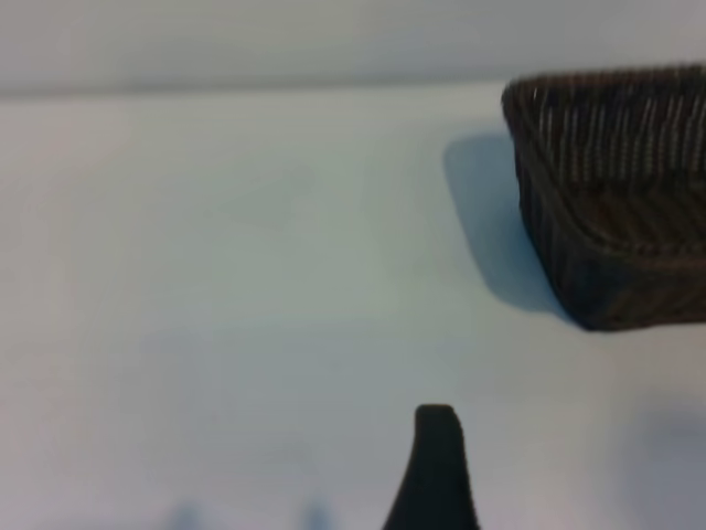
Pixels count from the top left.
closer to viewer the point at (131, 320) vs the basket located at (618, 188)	The point at (131, 320).
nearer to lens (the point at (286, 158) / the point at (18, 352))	The point at (18, 352).
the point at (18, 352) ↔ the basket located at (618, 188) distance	33 cm.
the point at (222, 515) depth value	21 cm.
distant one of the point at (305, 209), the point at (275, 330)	The point at (305, 209).
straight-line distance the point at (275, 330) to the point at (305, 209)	9 cm.
